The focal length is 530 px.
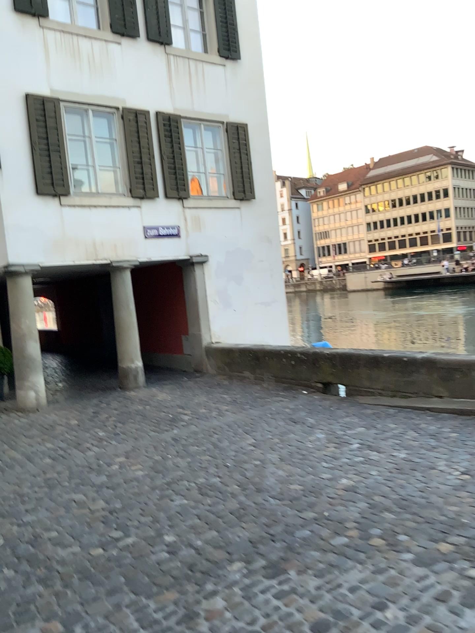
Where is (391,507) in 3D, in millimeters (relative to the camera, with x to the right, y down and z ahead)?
(1017, 1300, 3461)

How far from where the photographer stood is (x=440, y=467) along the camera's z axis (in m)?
4.12

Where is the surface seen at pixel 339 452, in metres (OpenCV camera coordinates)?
(0.91, 1.27, 4.66)

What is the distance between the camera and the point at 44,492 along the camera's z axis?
170 inches

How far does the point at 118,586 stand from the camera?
9.07 ft

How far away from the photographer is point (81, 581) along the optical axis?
112 inches

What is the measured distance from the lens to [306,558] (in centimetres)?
288

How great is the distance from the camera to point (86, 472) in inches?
186

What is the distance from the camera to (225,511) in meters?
3.60

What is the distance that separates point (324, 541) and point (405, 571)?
0.52 m

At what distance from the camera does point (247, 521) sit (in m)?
3.41

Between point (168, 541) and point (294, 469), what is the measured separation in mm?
1414

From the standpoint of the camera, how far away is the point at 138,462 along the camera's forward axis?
15.9 feet

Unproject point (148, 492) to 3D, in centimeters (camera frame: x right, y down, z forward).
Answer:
(-69, 143, 410)
